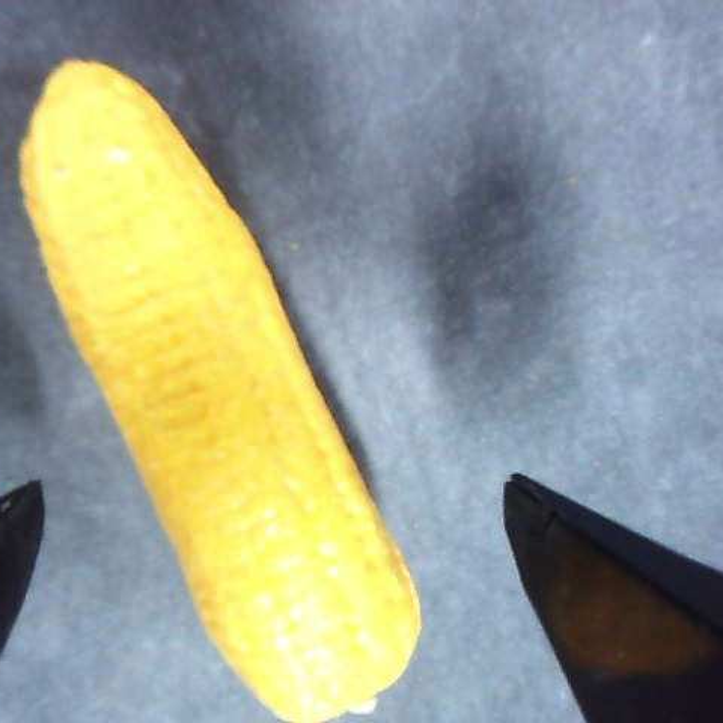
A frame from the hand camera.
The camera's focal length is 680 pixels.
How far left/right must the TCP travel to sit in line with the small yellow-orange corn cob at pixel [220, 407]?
left 0.4 in
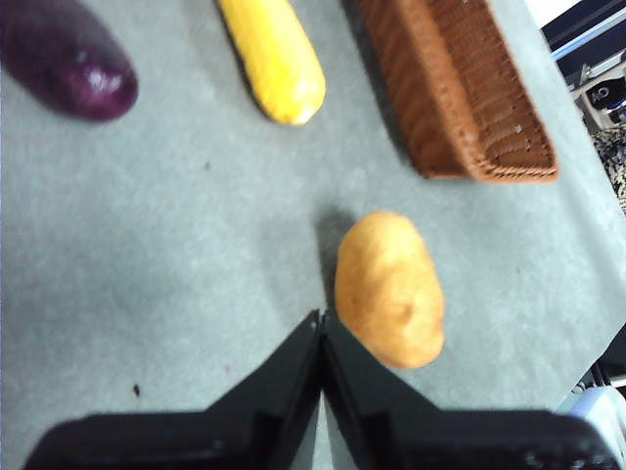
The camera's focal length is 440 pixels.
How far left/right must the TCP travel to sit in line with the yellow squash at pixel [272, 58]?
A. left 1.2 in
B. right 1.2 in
A
